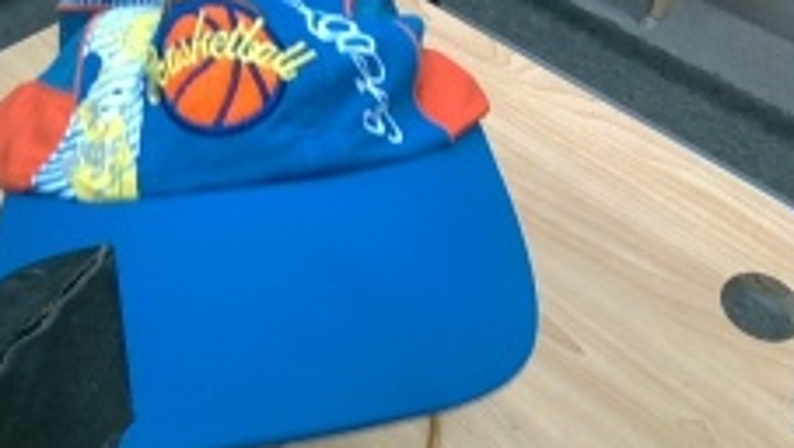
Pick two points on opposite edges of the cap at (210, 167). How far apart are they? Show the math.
True size ≈ 14.7 cm
Edges: (1, 210), (484, 113)
Size in the image = √((484 − 1)² + (210 − 113)²) = 493 px
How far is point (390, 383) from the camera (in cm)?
17.0
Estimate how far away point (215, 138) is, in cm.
18.8
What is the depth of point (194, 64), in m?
0.188
